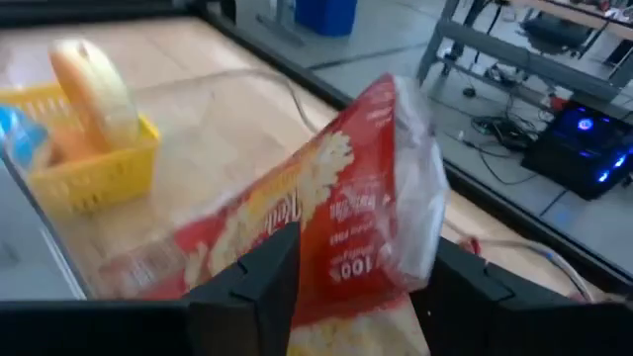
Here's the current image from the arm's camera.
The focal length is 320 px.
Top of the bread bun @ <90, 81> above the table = 10.8 cm
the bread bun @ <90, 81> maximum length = 7.8 cm
